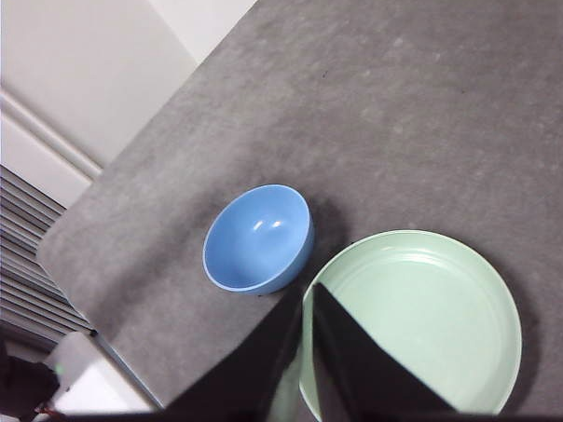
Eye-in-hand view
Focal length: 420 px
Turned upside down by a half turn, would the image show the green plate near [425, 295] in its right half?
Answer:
no
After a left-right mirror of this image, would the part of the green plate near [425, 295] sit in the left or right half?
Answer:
left
